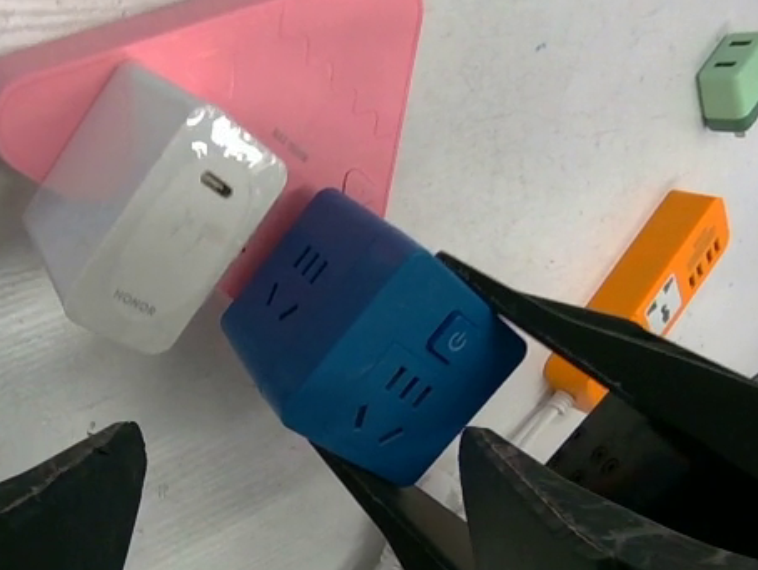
Question: If the aim is to nudge the white charger so it ends up nearer the pink power strip, should the gripper contact the white charger on its left or right side from the camera's perspective?
Answer: left

Question: If you stood facing the lens, would the pink power strip be on your right compared to the white charger?
Answer: no

